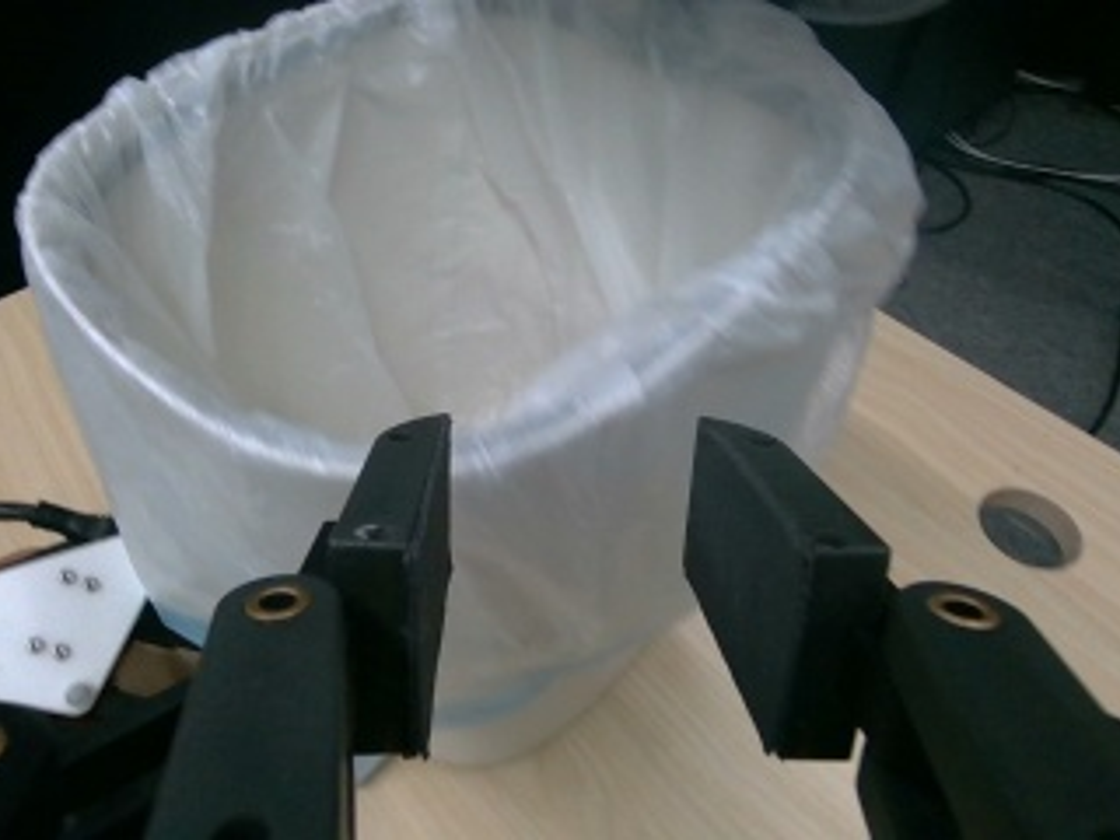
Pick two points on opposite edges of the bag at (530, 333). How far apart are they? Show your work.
True size ≈ 21.5 cm
Edge pixels: (110, 495), (914, 186)
Apparent size = √((914 - 110)² + (495 - 186)²) = 861 px
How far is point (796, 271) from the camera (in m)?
0.166
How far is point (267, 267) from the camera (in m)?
0.271
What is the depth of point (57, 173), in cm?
19.6
